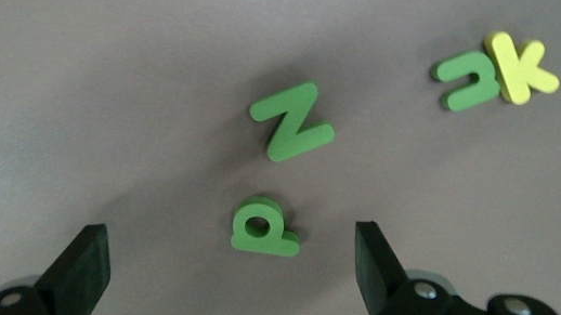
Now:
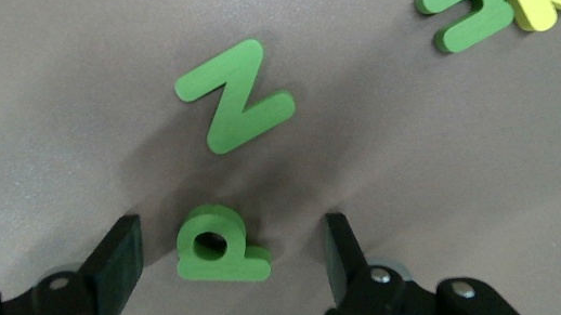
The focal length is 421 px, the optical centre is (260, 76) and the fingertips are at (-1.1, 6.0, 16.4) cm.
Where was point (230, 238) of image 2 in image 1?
[273, 222]
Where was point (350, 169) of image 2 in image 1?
[368, 184]
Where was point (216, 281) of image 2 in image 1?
[257, 253]
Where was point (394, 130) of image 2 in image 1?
[403, 161]
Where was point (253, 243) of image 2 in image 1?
[288, 228]
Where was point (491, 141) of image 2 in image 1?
[471, 176]
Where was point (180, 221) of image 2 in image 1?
[237, 205]
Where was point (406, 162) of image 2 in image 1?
[409, 185]
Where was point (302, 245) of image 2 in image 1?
[324, 234]
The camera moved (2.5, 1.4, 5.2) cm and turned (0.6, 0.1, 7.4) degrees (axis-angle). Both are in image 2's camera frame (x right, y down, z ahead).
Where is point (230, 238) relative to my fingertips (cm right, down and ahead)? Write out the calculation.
Match in image 1: (273, 222)
Lens distortion: small
Corrected for the turn = (273, 222) rotated by (-0.6, -0.1, -7.4) degrees = (291, 224)
Parallax in x = 291 - 230 = 61 px
Pixels from centre = 291 - 260 = 31 px
Depth = (focal length * move right - pixels from centre * move ahead) / parallax = (421 * 2.5 - 31 * 5.2) / 61 = (1052.5 - 161.2) / 61 = 891.3 / 61 = 14.6 cm
Right of the camera = (x - centre x) * depth / focal length = (230 - 260) * 14.6 / 421 = -1.0 cm
Down from the camera = (y - centre y) * depth / focal length = (238 - 76) * 14.6 / 421 = 5.6 cm
Offset = (right, down, depth) - fingertips = (-1.0, 5.6, 14.6) - (-1.1, 6.0, 16.4) = (0.1, -0.4, -1.8) cm
Is that point where the fingertips would close? yes
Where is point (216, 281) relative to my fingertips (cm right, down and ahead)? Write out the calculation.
Match in image 1: (257, 253)
Lens distortion: small
Corrected for the turn = (257, 253) rotated by (-0.6, -0.1, -7.4) degrees = (279, 257)
Parallax in x = 279 - 216 = 63 px
Pixels from centre = 279 - 260 = 19 px
Depth = (focal length * move right - pixels from centre * move ahead) / parallax = (421 * 2.5 - 19 * 5.2) / 63 = (1052.5 - 98.8) / 63 = 953.7 / 63 = 15.1 cm
Right of the camera = (x - centre x) * depth / focal length = (216 - 260) * 15.1 / 421 = -1.6 cm
Down from the camera = (y - centre y) * depth / focal length = (281 - 76) * 15.1 / 421 = 7.4 cm
Offset = (right, down, depth) - fingertips = (-1.6, 7.4, 15.1) - (-1.1, 6.0, 16.4) = (-0.5, 1.4, -1.3) cm
Is that point where the fingertips would close? maybe
